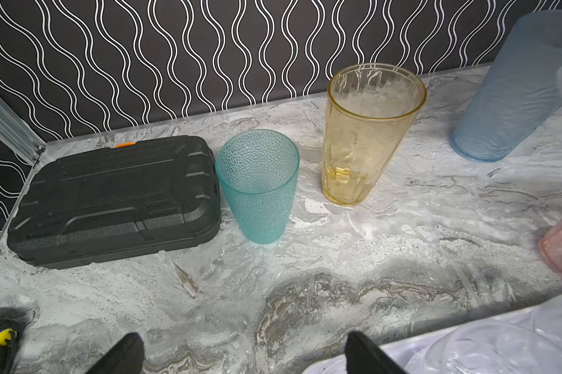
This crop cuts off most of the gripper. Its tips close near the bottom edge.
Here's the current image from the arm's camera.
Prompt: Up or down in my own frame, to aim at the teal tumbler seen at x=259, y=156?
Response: up

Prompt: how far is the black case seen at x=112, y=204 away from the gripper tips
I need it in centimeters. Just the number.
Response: 25.3

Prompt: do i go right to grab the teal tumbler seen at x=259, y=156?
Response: yep

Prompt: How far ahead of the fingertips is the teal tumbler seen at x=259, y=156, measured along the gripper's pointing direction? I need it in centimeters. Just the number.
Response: 19.7

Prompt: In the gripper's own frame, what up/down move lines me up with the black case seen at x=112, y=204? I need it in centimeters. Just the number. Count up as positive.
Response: -3.8

